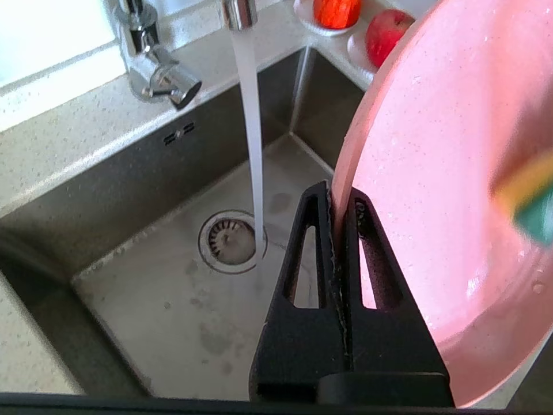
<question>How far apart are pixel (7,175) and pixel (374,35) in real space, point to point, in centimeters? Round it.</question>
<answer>52 cm.</answer>
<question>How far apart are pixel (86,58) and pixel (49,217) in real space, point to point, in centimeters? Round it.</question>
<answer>20 cm.</answer>
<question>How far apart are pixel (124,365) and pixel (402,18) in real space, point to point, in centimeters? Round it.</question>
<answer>66 cm.</answer>
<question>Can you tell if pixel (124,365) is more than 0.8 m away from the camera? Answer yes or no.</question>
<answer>No.</answer>
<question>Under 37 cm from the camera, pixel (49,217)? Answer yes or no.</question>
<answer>No.</answer>
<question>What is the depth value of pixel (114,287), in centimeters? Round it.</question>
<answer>61 cm.</answer>
